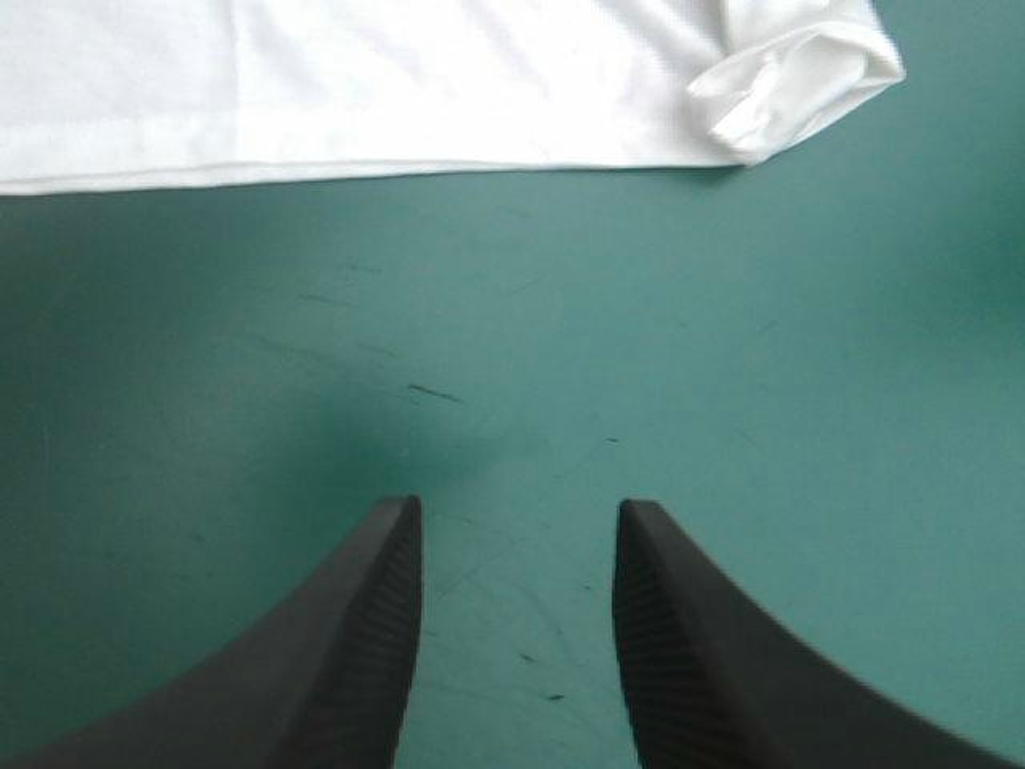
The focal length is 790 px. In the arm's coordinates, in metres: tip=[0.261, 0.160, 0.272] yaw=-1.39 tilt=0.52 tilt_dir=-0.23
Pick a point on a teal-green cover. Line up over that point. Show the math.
Teal-green cover: at (513, 321)
Going straight down, the gripper lands at: (402, 480)
Offset right in the image ≈ 0.041 m
Offset up in the image ≈ 0.063 m
Image right, in the arm's axes = (cos(yaw), sin(yaw)) = (cos(-1.39), sin(-1.39)) = (0.180, -0.984)
Image up, in the arm's axes = (-sin(yaw), cos(yaw)) = (0.984, 0.180)
Move = offset right × image right + offset up × image up = 0.041 × (0.180, -0.984) + 0.063 × (0.984, 0.180) = (0.069, -0.029) m
Goal = tip + move = (0.261, 0.160) + (0.069, -0.029) = (0.330, 0.131) m
Distance to move = √(0.069² + (-0.029)²) = 0.075 m
Already lined up (within 0.02 m)? 0.075 ≥ 0.02, so no
